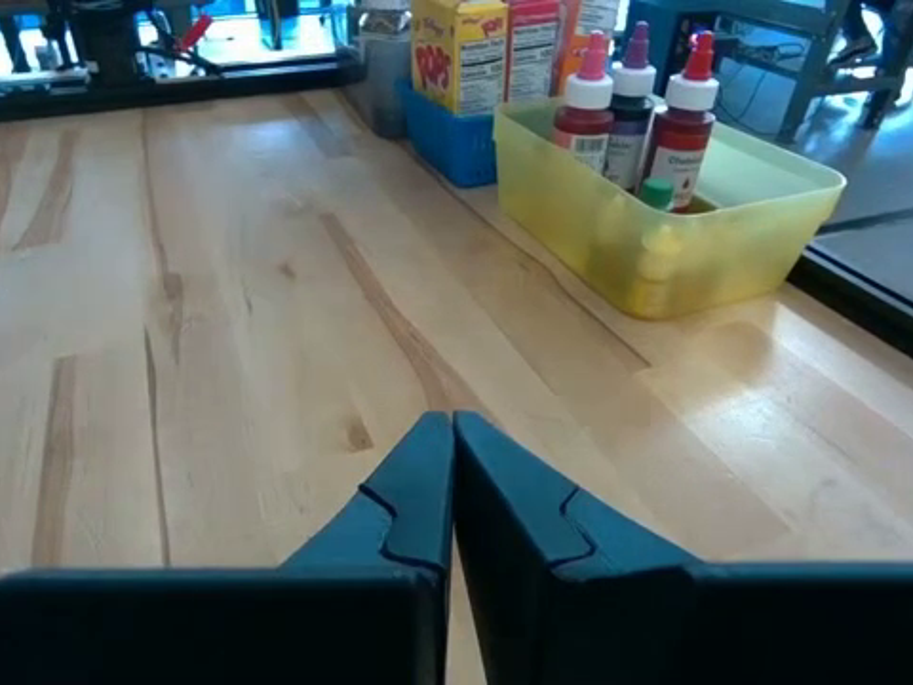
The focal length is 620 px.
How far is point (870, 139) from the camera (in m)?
2.810
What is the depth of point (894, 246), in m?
2.061
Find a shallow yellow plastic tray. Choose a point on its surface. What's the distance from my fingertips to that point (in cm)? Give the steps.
Where the fingertips would meet: pixel (463, 448), depth ≈ 10.9 cm
Shallow yellow plastic tray: pixel (670, 265), depth ≈ 30.9 cm
Forward = object depth - fingertip depth = 30.9 - 10.9 = 20.0 cm
Right of the fingertips ≈ 12.3 cm
Down from the fingertips ≈ -5.7 cm
Total distance = √(forward² + right² + down²) = √(20.0² + 12.3² + (-5.7)²) = 24.2 cm
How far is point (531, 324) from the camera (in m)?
0.333
